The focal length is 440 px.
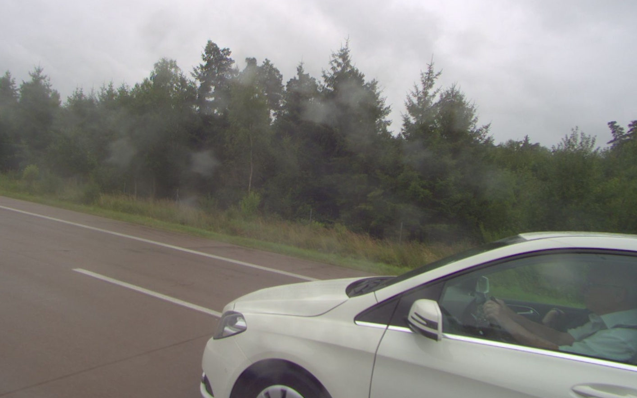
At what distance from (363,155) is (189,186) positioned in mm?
13300

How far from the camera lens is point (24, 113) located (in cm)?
4645

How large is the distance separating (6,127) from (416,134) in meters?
42.9

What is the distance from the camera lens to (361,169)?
26716 mm

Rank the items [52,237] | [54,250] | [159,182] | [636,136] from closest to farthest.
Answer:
[54,250], [52,237], [636,136], [159,182]

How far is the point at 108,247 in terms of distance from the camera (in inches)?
368

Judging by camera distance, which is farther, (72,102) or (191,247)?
(72,102)

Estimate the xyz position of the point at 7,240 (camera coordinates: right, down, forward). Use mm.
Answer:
(-6257, 801, 8371)

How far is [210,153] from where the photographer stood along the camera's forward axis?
3304 centimetres

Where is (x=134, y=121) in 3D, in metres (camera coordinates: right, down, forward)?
(-13.45, -5.43, 31.22)

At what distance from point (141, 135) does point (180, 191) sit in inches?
187

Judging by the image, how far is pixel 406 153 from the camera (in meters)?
26.3

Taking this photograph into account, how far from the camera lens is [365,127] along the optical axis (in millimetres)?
28023

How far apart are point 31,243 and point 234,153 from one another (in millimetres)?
21066

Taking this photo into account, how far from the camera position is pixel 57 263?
6778 mm

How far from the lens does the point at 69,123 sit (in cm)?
4520

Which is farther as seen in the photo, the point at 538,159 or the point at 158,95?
the point at 158,95

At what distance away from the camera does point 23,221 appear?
11588mm

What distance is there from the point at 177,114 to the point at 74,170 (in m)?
12.4

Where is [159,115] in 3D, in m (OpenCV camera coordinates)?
(-11.38, -5.75, 30.82)

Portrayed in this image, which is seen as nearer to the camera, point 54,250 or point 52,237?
point 54,250

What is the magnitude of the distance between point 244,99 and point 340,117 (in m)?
7.49

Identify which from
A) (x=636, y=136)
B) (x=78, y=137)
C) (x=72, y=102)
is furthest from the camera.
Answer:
(x=72, y=102)
